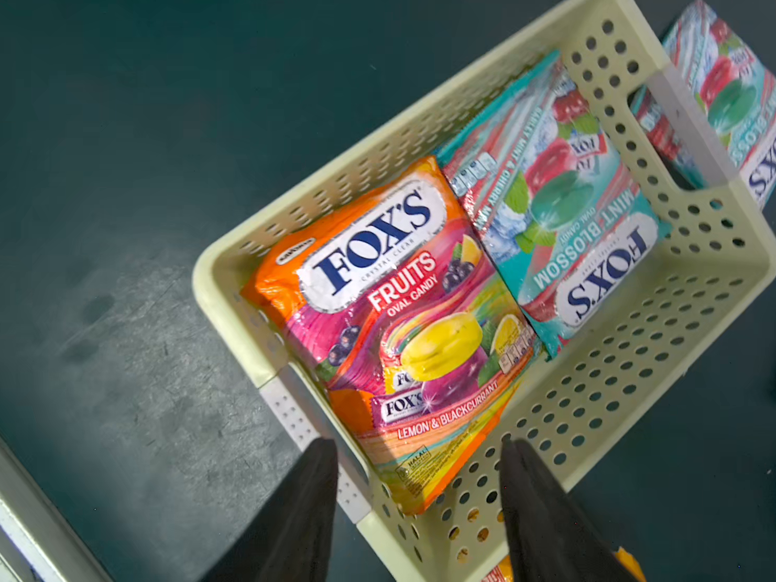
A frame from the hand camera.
In this image, the teal packet near (763, 124) sits on the gripper's right.
In the gripper's forward direction, the gap from the tips to the crinkled orange bag near (385, 297) measures 0.093 m.
The pale green basket near (585, 395) sits 0.200 m from the gripper's fingertips.
The remaining forward travel before the fingers are even with the teal packet near (763, 124) is 0.244 m.
